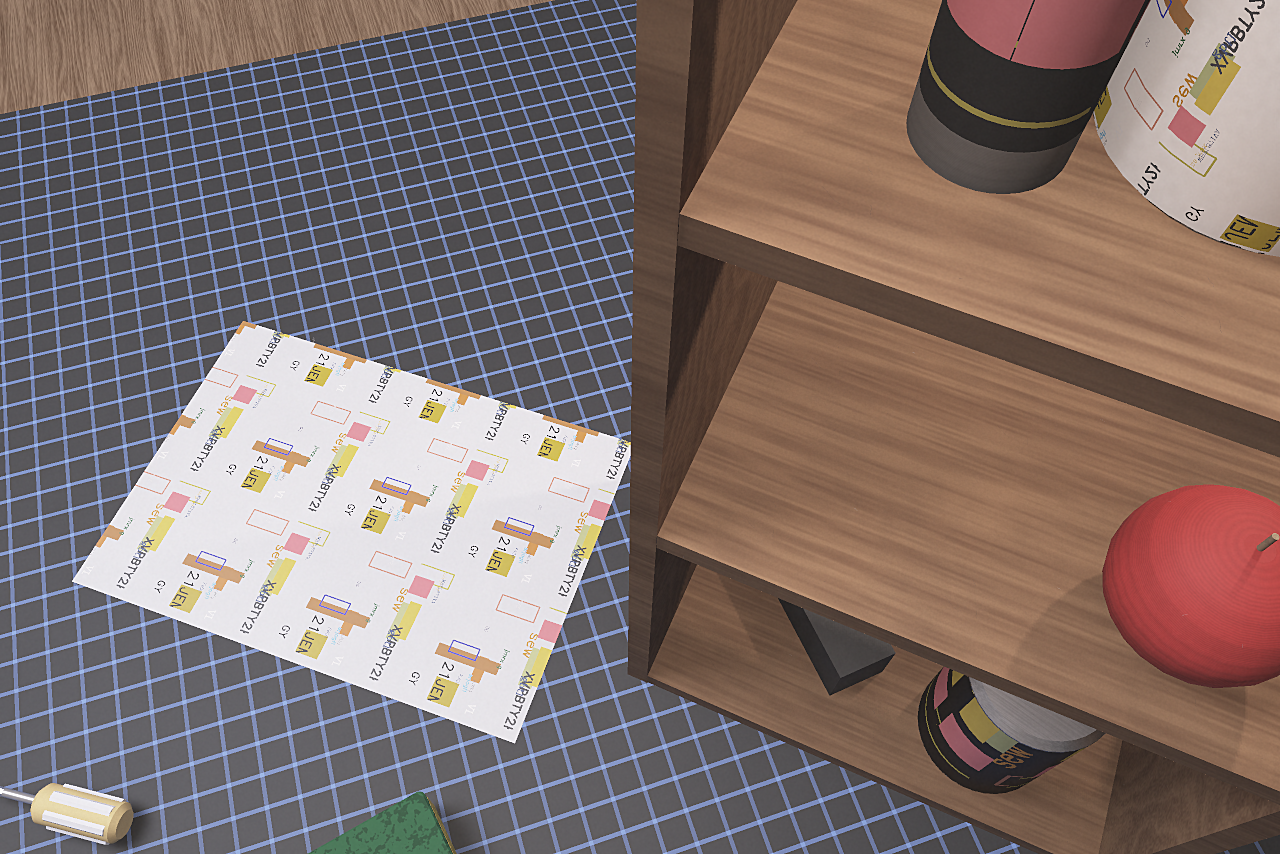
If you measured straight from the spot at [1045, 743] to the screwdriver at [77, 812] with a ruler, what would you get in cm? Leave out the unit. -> 50.2
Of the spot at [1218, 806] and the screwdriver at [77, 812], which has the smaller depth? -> spot at [1218, 806]
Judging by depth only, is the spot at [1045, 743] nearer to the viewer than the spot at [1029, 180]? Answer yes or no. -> no
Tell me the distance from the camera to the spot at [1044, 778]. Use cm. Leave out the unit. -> 59.5
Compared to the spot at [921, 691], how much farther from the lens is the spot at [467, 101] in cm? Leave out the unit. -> 24.9
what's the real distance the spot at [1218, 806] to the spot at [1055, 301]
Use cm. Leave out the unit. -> 32.0
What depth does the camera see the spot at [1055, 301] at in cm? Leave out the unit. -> 25.7
